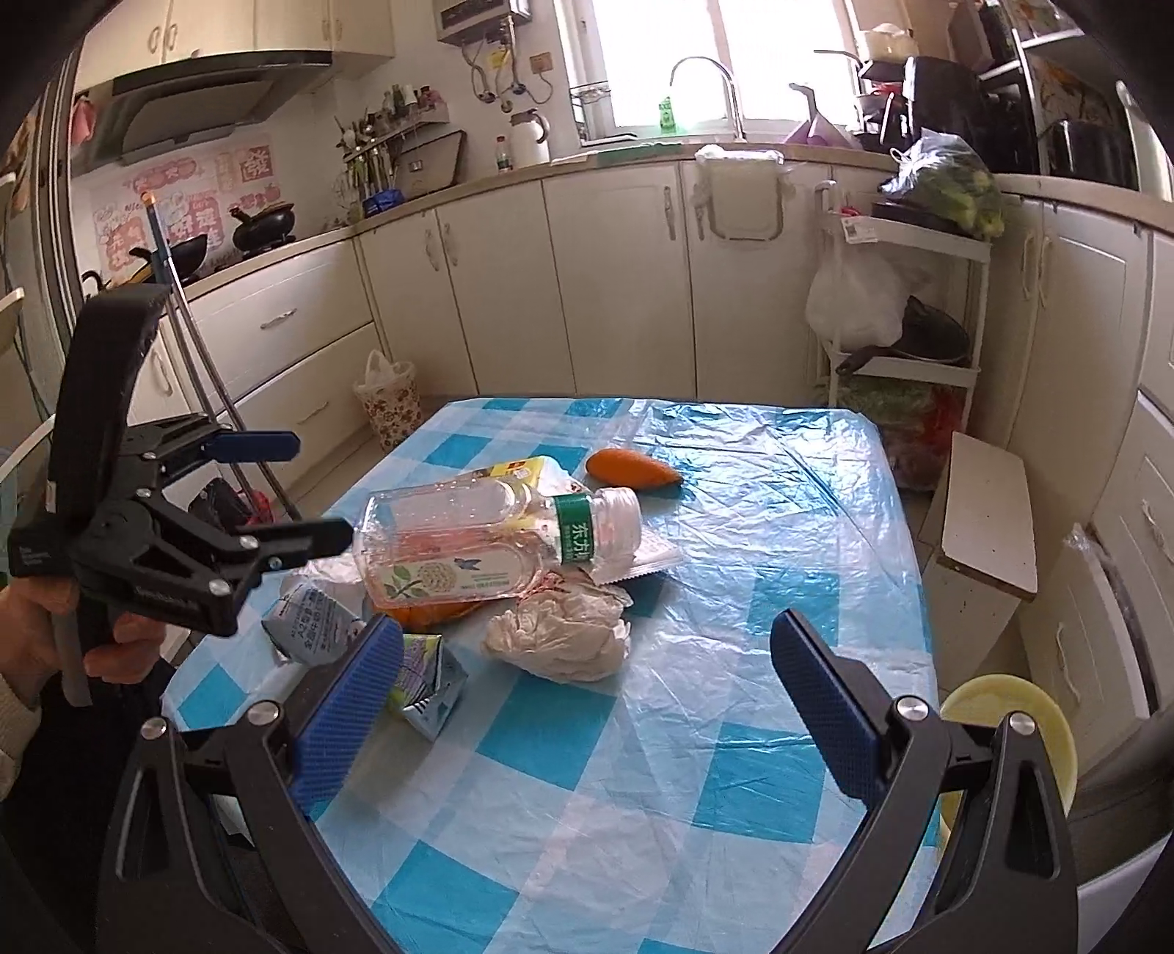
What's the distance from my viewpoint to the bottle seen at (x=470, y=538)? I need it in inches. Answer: 9.1 inches
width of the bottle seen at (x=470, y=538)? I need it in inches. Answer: 2.6 inches
